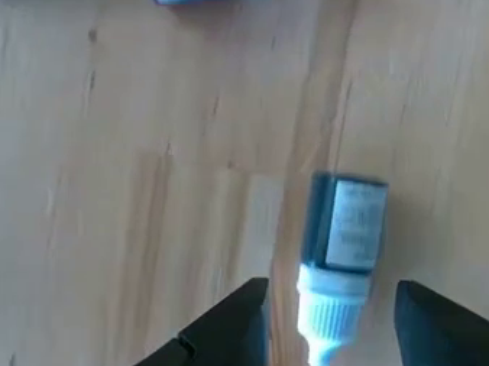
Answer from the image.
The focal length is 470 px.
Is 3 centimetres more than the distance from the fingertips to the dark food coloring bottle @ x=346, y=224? Yes.
